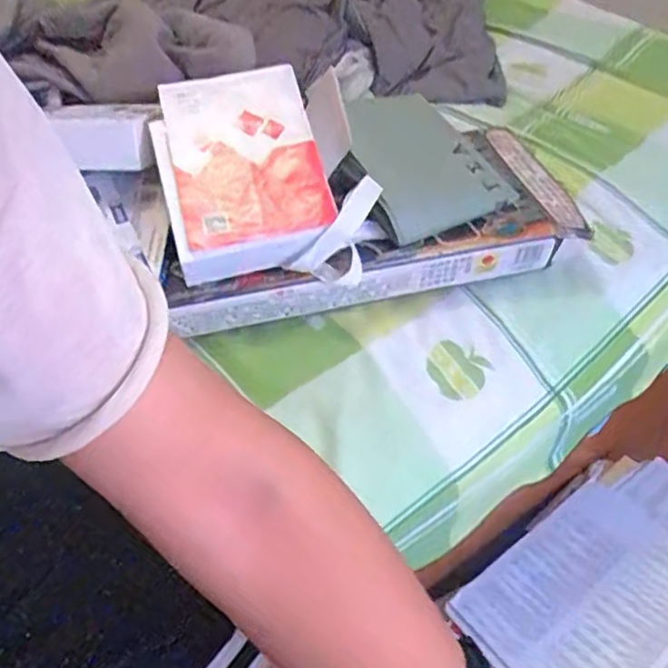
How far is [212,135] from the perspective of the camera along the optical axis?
689 mm

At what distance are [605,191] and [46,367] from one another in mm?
781

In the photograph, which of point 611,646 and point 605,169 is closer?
point 611,646

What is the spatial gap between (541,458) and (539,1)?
806 mm

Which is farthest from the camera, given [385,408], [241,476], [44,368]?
[385,408]

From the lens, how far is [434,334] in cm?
70.3

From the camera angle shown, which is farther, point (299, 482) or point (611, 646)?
point (611, 646)

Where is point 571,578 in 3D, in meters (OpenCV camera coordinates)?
(0.298, 0.308, 0.860)

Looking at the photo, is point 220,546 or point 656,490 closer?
point 220,546

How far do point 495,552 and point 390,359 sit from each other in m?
0.392

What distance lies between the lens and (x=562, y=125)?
0.916 metres

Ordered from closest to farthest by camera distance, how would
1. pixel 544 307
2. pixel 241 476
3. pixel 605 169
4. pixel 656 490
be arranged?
pixel 241 476 < pixel 544 307 < pixel 605 169 < pixel 656 490

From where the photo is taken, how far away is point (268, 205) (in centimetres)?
65.1

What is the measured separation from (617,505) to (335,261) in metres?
0.567

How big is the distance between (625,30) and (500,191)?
19.44 inches

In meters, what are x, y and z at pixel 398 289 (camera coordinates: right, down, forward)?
(0.068, -0.047, 0.712)

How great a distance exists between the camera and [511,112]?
3.171ft

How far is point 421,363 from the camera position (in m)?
0.686

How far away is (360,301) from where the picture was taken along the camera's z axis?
716 mm

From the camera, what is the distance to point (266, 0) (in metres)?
0.872

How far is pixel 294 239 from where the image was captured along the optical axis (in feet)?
2.123

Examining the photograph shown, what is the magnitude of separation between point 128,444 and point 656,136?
87.4 cm

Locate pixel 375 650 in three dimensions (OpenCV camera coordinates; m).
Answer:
(0.019, 0.149, 0.322)
